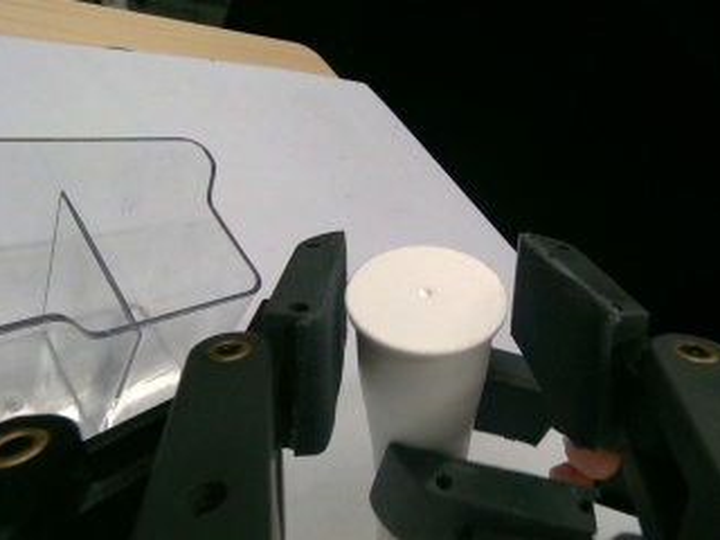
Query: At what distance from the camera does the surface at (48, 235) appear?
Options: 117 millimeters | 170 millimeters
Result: 170 millimeters
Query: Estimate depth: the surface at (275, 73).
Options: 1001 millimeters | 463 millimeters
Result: 463 millimeters
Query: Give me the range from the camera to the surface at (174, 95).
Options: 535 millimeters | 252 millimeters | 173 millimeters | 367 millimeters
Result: 367 millimeters
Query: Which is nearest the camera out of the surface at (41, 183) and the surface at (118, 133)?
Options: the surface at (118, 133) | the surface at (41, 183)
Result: the surface at (41, 183)
